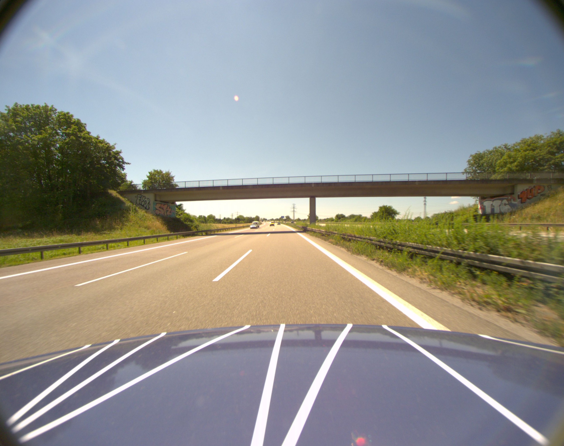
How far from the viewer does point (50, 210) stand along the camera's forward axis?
24294mm

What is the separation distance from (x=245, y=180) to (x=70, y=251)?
20.6 meters

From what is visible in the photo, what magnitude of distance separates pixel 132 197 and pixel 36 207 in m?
11.0

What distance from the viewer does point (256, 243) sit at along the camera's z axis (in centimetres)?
1635

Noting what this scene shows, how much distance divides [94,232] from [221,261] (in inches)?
990

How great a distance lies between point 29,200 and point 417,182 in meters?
48.5

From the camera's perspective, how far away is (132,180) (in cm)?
4098

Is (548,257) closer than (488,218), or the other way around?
(548,257)

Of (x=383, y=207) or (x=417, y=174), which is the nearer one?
(x=417, y=174)

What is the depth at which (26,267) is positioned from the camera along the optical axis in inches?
363

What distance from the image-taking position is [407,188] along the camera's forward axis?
28837 mm

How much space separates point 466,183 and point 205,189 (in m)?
36.8

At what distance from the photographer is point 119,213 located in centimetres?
2787

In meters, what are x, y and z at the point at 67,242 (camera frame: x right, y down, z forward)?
(-19.37, 1.51, 17.83)

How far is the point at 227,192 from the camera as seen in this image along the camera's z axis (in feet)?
107

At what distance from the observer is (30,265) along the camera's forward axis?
31.9 feet

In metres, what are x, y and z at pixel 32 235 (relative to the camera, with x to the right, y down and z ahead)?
(-26.17, 1.04, 20.71)

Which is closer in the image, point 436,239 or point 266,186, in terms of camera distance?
point 436,239

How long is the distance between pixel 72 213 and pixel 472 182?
53394mm

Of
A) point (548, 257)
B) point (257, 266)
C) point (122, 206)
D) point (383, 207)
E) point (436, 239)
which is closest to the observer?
point (548, 257)

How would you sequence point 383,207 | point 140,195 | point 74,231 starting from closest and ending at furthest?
point 74,231 < point 140,195 < point 383,207

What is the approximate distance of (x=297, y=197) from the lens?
107 feet

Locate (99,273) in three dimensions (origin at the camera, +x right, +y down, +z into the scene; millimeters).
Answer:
(-6906, 1807, 7443)
